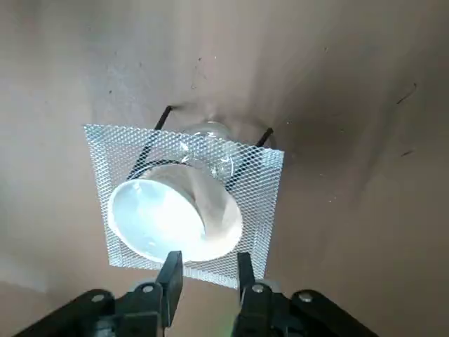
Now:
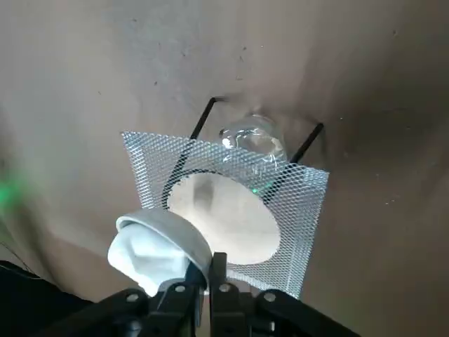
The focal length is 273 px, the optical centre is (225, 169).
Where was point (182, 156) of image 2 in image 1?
[145, 148]
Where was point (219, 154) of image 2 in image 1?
[183, 143]
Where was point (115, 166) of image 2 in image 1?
[62, 182]
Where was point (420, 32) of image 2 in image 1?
[344, 49]
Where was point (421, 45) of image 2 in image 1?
[345, 60]
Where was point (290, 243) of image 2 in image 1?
[252, 227]
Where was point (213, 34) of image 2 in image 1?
[169, 46]
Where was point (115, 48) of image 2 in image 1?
[67, 57]
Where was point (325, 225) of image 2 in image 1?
[279, 225]
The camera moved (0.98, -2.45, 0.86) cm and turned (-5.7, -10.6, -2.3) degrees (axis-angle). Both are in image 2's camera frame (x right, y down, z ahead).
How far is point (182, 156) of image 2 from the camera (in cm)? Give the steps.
In image 1: (145, 148)
Lens distortion: small
Without the rotation = (145, 148) rotated by (5.7, 10.6, 2.3) degrees = (198, 119)
Shift in y = 119 - 156 = -37 px
Pixels from centre = 119 - 169 = -50 px
Depth = (focal length × move down - pixels from centre × move ahead) / shift = (273 × (-2.45) - (-50) × 0.86) / (-37) = (-668.85 - (-43)) / (-37) = -625.85 / (-37) = 16.9 cm
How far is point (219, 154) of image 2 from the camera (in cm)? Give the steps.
In image 1: (183, 143)
Lens distortion: small
Without the rotation = (183, 143) rotated by (5.7, 10.6, 2.3) degrees = (235, 115)
Shift in y = 115 - 154 = -39 px
Pixels from centre = 115 - 169 = -54 px
Depth = (focal length × move down - pixels from centre × move ahead) / shift = (273 × (-2.45) - (-54) × 0.86) / (-39) = (-668.85 - (-46.44)) / (-39) = -622.41 / (-39) = 16.0 cm
